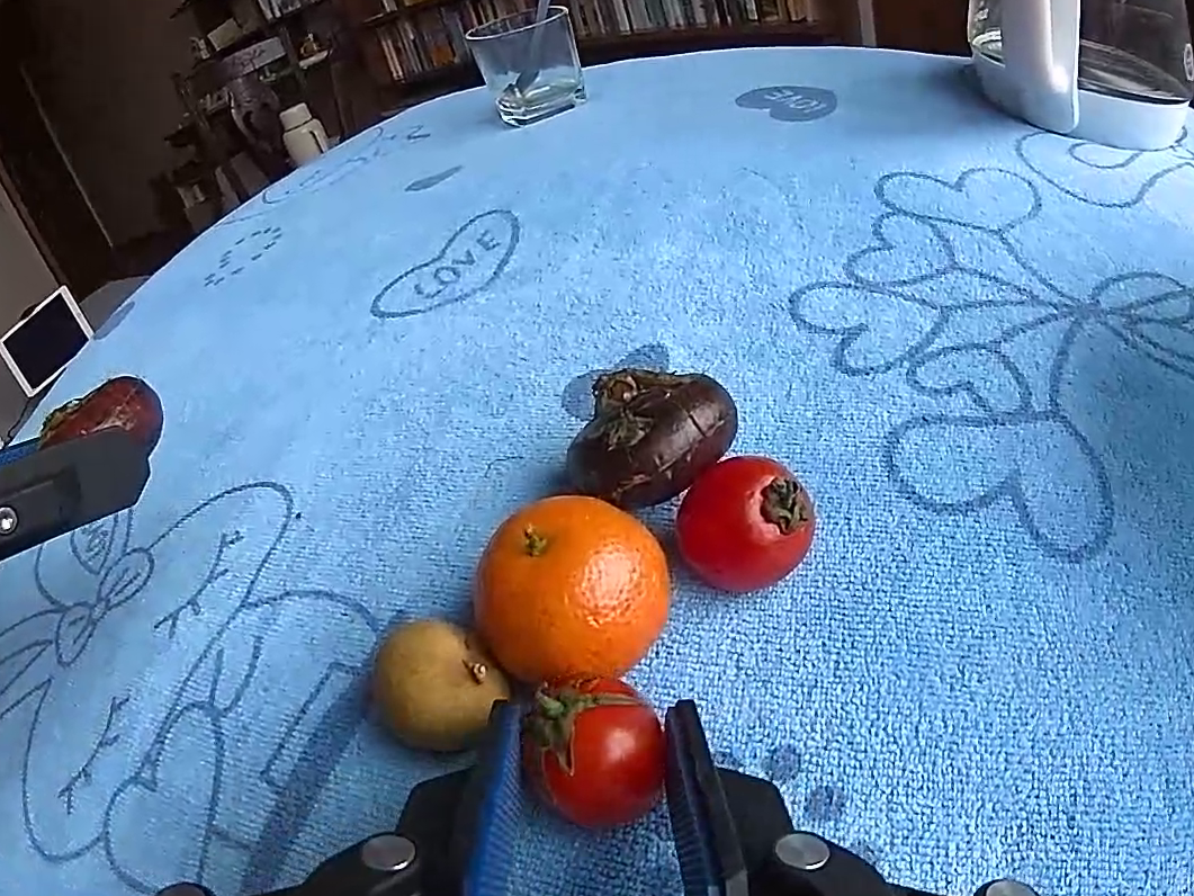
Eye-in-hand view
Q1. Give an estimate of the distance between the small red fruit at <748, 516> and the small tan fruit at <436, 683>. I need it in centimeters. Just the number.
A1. 6.9

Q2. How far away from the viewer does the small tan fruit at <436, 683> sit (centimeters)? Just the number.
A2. 13.0

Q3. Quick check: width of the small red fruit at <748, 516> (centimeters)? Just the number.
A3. 2.9

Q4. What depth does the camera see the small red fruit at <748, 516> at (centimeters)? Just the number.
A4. 13.4

